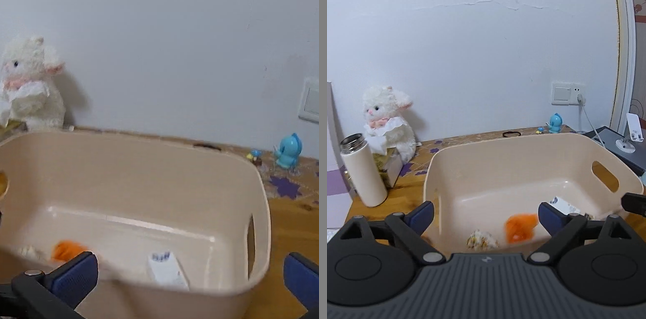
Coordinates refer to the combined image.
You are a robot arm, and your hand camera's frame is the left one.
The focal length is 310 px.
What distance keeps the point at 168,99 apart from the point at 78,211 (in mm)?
344

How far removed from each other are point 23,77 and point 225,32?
41.7 centimetres

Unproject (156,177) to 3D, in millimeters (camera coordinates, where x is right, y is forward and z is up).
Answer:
(-4, 379, -21)

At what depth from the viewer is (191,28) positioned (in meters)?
0.590

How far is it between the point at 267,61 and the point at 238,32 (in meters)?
0.086

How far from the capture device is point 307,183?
0.544 meters

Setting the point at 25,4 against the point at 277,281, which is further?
the point at 25,4

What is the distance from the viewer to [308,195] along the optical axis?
50.7cm

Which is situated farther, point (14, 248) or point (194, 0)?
point (194, 0)

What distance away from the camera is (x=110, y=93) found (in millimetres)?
683

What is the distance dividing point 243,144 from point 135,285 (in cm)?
55.3

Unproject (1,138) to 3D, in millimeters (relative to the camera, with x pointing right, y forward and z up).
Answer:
(-292, 519, 42)

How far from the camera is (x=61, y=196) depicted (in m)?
0.420

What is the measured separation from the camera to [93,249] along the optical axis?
36.4cm

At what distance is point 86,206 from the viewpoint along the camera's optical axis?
0.418 metres

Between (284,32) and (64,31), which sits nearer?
(284,32)

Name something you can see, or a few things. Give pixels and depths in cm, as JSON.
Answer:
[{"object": "white box", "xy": [165, 266], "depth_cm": 32.8}, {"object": "bin", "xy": [97, 158], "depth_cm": 38.6}]

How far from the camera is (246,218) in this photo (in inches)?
12.71
